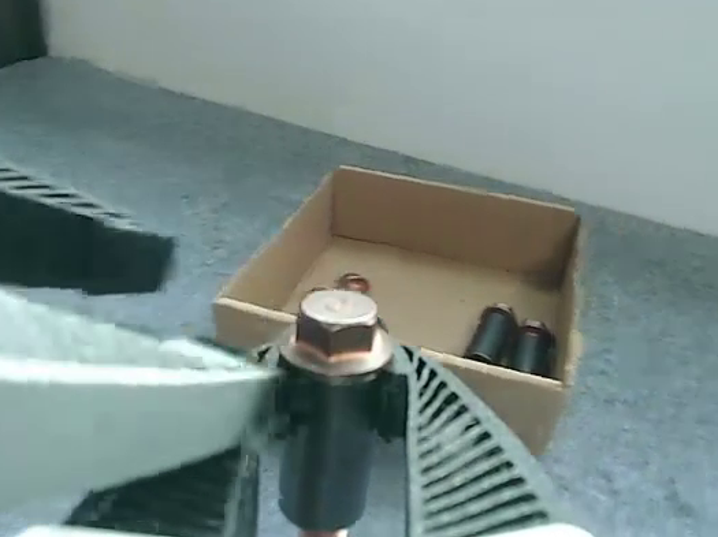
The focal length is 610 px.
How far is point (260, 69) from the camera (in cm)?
57.7
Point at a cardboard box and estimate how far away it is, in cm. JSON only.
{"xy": [442, 250], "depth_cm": 39.0}
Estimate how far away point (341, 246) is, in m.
0.404
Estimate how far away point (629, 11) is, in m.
0.399
